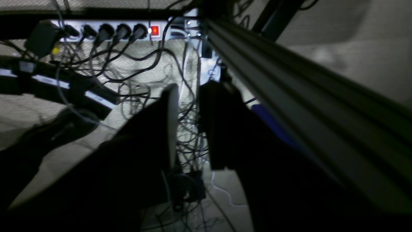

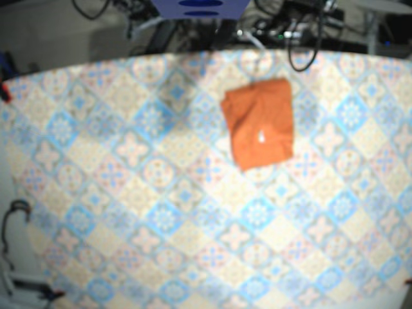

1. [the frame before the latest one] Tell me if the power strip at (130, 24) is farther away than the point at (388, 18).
no
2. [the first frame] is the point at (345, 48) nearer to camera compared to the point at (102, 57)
no
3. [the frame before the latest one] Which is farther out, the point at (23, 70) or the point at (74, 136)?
The point at (74, 136), I'd say.
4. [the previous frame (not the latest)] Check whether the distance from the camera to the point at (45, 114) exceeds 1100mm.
no
